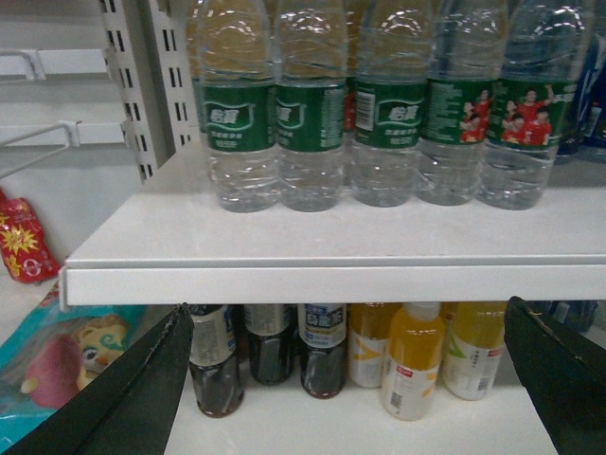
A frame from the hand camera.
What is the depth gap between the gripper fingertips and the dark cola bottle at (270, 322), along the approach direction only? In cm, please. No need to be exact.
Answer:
Roughly 29 cm.
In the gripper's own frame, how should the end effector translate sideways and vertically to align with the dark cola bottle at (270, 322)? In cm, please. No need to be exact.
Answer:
6 cm left, 27 cm down.
